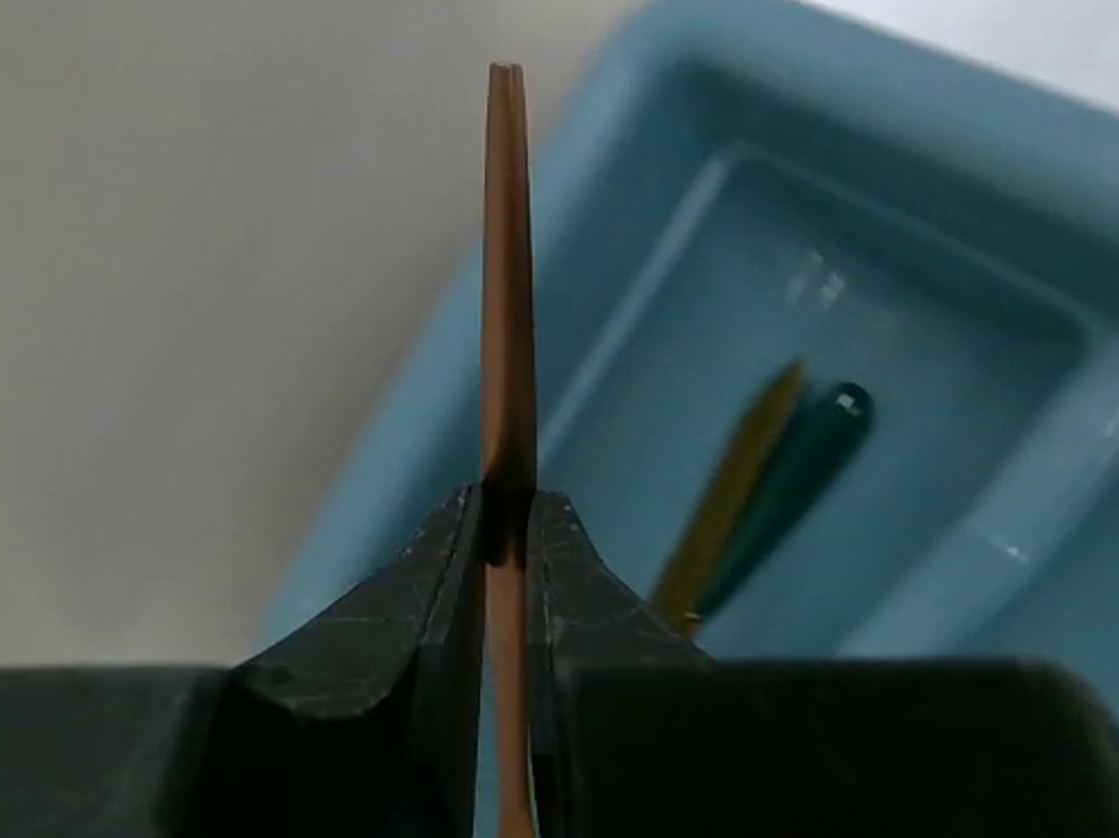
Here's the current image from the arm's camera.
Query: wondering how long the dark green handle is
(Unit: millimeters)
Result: 78 millimetres.
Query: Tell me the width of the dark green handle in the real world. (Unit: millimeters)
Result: 15 millimetres.
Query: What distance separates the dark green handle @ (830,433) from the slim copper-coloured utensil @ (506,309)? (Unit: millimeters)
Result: 141 millimetres.
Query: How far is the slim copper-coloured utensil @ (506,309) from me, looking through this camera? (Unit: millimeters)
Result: 134 millimetres.
